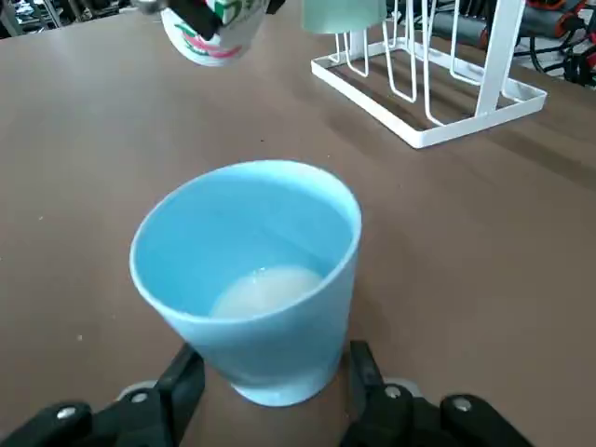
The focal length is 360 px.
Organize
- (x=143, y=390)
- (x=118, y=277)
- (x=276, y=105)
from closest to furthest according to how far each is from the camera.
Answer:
(x=143, y=390) → (x=118, y=277) → (x=276, y=105)

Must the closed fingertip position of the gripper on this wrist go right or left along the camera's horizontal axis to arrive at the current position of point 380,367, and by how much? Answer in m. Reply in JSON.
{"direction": "right", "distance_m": 0.045}

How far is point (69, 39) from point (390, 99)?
0.822 m

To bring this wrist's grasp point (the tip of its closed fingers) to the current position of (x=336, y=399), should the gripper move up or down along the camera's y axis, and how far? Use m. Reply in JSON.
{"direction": "down", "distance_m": 0.021}

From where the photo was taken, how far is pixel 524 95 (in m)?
0.322

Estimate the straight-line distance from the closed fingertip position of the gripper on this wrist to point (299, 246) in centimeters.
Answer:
4.8

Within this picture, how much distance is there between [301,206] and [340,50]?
1.285 ft

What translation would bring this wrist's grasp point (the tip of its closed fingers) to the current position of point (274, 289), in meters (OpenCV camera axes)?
(-0.003, -0.024, 0.017)

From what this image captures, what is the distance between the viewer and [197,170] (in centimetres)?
31.2

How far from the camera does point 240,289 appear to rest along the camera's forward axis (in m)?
0.173

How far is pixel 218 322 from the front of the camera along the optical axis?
0.096 meters

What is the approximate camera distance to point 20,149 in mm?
396

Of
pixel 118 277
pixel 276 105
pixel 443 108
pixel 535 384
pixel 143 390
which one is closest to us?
pixel 143 390

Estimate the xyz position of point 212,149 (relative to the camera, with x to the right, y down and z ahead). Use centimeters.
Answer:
(-8.1, -7.1, 33.8)

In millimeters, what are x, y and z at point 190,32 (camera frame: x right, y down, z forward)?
(-60, -107, 198)

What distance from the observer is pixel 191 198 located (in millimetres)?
143

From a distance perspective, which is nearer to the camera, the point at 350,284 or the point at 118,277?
the point at 350,284

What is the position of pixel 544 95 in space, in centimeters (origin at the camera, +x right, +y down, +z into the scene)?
(21.0, -11.1, 30.6)

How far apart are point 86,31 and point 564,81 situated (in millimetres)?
980

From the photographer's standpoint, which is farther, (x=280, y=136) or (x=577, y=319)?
(x=280, y=136)

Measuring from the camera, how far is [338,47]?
447 mm

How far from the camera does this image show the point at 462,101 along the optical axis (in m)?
0.345

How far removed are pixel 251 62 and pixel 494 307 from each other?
0.465m

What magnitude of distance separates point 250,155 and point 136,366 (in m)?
0.198

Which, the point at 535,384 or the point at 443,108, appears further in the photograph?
the point at 443,108

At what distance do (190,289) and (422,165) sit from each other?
7.93 inches

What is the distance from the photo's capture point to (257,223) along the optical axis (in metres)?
0.163
